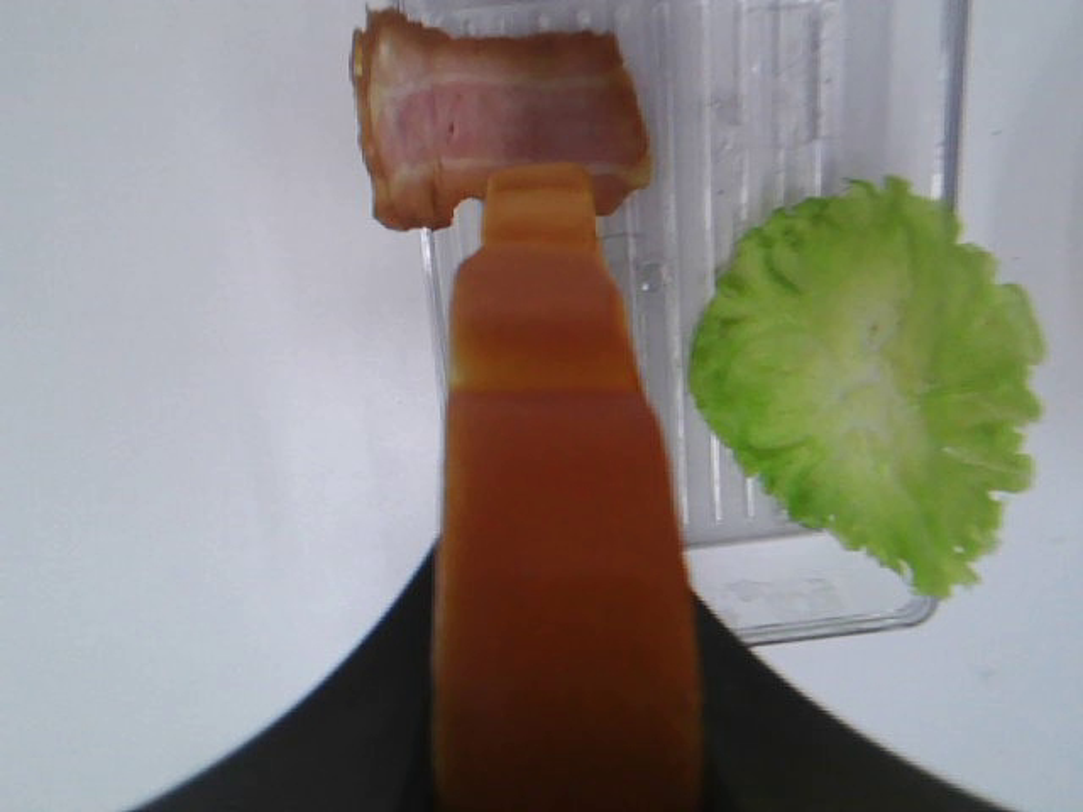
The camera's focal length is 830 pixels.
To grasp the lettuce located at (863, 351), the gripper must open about 9.3 centimeters.
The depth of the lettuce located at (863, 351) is 24.3 centimeters.
